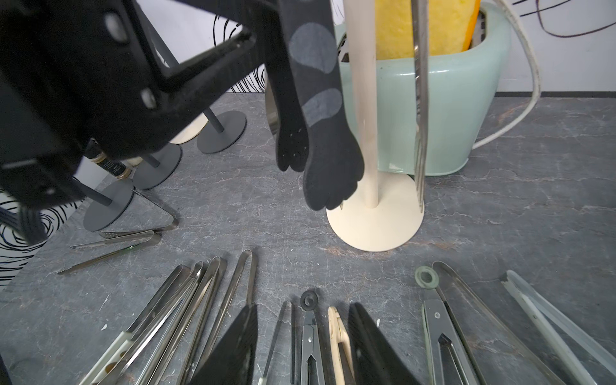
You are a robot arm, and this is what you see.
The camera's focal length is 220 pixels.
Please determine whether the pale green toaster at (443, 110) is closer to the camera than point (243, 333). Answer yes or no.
No.

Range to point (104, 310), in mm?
~379 millimetres.

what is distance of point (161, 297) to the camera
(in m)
~0.339 metres.

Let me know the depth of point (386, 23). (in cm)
~22.4 centimetres.

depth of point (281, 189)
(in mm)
~399 millimetres.

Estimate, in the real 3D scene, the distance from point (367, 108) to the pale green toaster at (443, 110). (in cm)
~10.3 centimetres.

